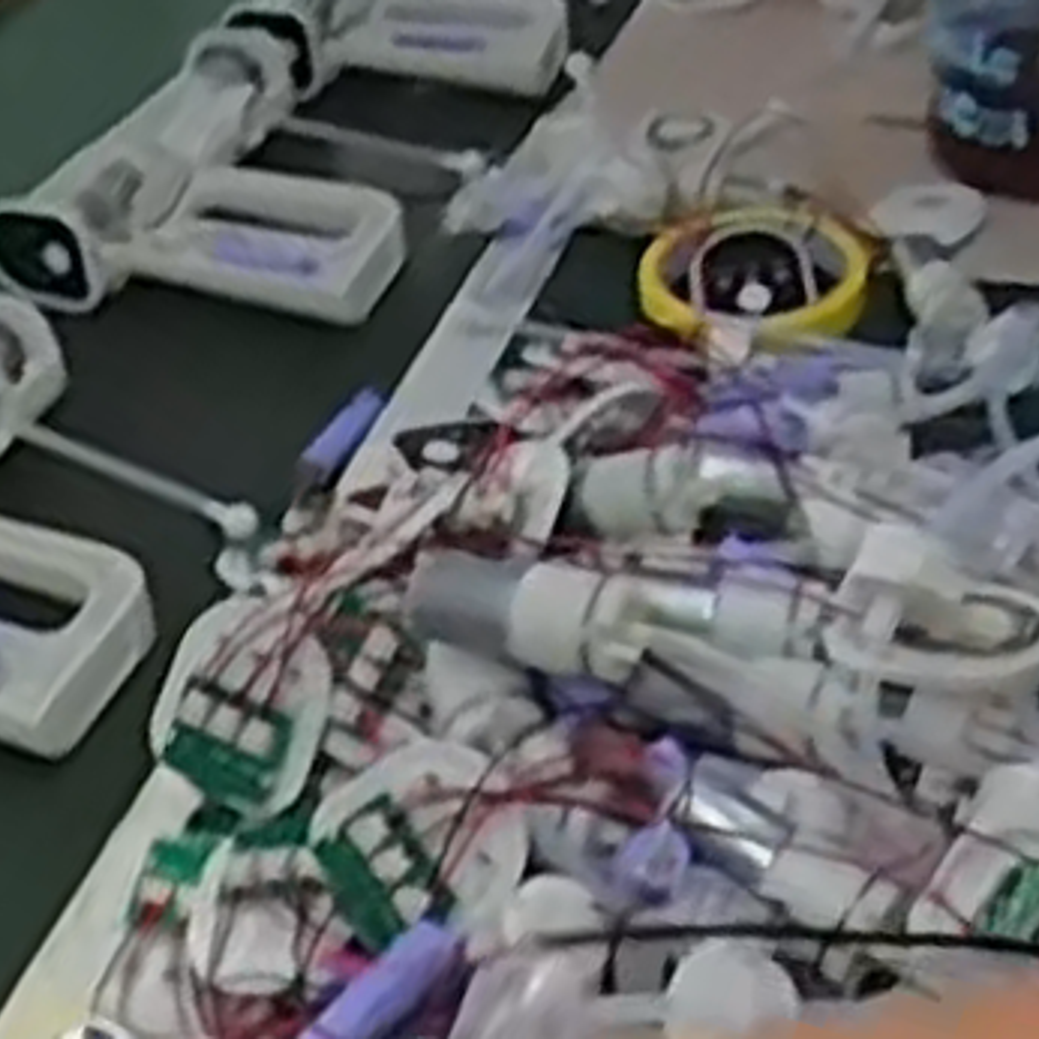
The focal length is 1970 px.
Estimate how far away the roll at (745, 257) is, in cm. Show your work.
Endpoints: (636, 274), (872, 269)
Real size ≈ 9.7 cm
Size in the image = √((872 - 636)² + (274 - 269)²) = 236 px
Distance = focal length · real size / size in the image = 1970 · 9.7 / 236 = 81.0 cm
